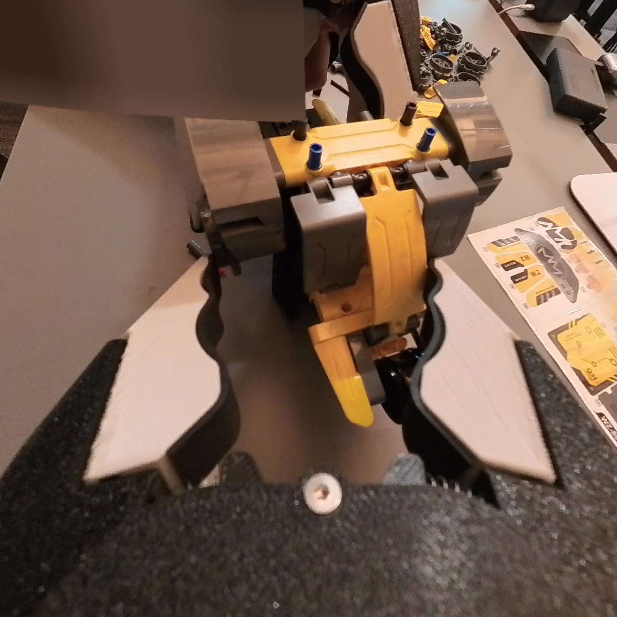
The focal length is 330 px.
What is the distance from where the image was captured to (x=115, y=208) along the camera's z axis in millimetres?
239

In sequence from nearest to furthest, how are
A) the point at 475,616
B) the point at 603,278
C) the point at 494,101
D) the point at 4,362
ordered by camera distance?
the point at 475,616 → the point at 4,362 → the point at 603,278 → the point at 494,101

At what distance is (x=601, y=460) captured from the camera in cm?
5.9

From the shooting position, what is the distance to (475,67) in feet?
1.242

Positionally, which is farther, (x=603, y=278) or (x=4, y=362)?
(x=603, y=278)

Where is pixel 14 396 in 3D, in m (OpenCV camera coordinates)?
(-0.151, 0.044, 0.186)

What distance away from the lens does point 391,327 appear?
0.138 m

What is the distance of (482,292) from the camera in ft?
0.823

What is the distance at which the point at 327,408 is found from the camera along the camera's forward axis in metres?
0.202

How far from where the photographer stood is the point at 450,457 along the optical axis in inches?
2.66

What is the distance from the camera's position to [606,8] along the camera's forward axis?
5.113ft

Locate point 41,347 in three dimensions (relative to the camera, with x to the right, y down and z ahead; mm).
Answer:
(-148, 20, 197)

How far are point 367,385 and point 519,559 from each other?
0.093m

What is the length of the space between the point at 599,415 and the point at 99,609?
0.961 ft

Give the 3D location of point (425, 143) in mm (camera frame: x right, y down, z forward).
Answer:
(48, -67, 123)

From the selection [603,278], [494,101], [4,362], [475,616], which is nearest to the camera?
[475,616]

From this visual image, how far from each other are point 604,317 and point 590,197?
14.3cm

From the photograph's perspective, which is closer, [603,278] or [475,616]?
[475,616]

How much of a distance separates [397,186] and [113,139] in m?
0.250

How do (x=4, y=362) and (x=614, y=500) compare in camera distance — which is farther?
(x=4, y=362)

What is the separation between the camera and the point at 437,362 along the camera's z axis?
3.15 inches

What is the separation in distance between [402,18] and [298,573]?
204mm
